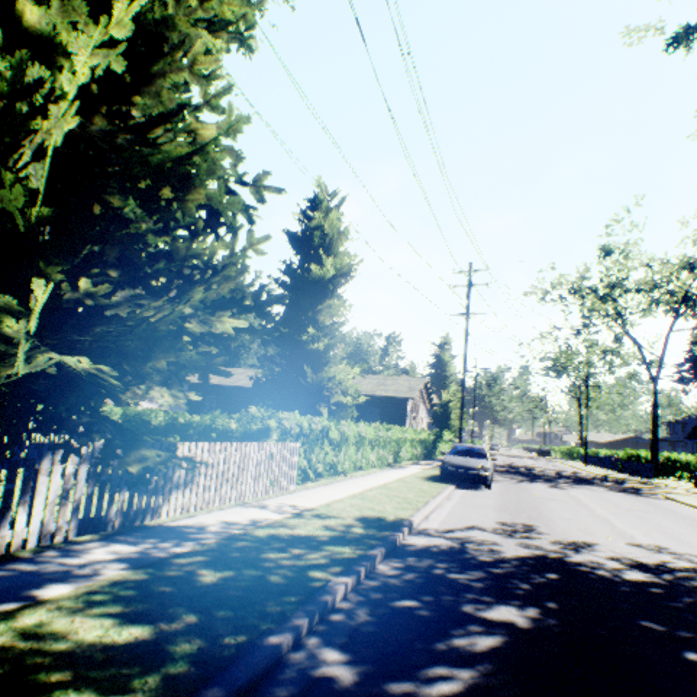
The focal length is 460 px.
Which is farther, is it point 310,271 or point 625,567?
point 310,271

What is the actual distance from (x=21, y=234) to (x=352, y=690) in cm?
461

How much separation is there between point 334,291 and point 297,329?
3.96m

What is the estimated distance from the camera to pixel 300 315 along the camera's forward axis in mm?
35028

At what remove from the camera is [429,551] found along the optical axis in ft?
24.2

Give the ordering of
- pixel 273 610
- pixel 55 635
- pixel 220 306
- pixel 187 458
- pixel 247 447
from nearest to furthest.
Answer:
pixel 55 635 < pixel 273 610 < pixel 187 458 < pixel 220 306 < pixel 247 447

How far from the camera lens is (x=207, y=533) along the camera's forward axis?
6.54 meters

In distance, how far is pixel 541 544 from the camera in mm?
8806

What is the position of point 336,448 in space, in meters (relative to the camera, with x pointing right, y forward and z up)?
(-0.45, 16.35, -3.61)

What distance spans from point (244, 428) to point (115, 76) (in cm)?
716

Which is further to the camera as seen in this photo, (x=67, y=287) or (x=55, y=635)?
(x=67, y=287)

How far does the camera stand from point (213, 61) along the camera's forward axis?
241 inches

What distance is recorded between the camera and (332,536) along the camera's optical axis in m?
7.16

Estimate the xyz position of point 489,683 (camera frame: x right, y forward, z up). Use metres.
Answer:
(1.06, 3.48, -2.56)

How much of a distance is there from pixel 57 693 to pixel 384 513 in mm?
7701

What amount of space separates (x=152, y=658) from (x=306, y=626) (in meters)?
1.38

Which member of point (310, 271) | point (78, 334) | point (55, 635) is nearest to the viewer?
point (55, 635)

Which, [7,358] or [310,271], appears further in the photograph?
[310,271]

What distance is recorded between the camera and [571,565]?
24.2 ft

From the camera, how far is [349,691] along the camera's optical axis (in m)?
3.15

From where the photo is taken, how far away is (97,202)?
449 cm

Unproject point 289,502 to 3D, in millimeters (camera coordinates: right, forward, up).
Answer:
(-1317, 9941, -3386)

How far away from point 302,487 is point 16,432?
8.79 meters
